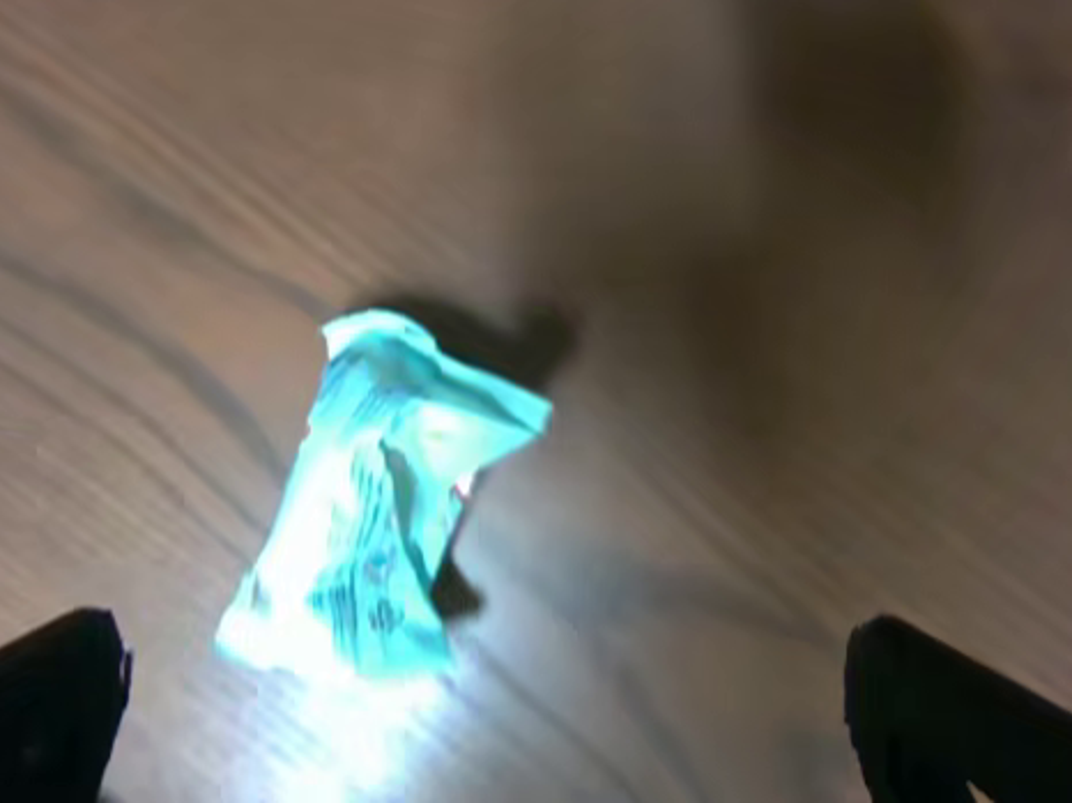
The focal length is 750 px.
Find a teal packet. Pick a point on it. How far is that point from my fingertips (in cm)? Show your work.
Where the fingertips would meet: pixel (476, 655), depth ~ 9.5 cm
Teal packet: pixel (419, 419), depth ~ 20.9 cm
Ahead = object depth - fingertip depth = 20.9 - 9.5 = 11.4 cm
Right of the fingertips ~ -1.7 cm
Down from the fingertips ~ -2.6 cm
Straight-line distance = sqrt(ahead**2 + right**2 + down**2) = sqrt(11.4**2 + (-1.7)**2 + (-2.6)**2) = 11.8 cm
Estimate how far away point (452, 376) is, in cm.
21.8
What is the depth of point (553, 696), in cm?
25.4
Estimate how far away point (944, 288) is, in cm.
24.1
